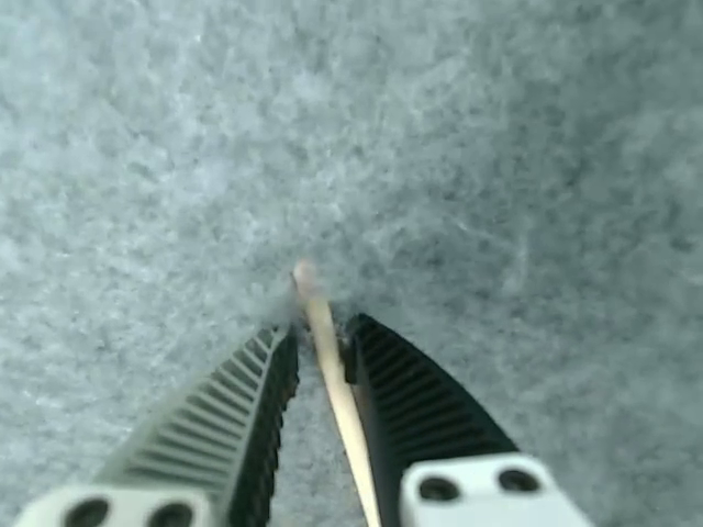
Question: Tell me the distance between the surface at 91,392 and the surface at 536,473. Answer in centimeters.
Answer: 10.9

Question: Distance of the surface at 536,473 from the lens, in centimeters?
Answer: 7.4

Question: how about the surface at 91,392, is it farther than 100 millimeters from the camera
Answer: Yep.

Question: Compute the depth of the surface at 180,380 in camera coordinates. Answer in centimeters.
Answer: 12.6

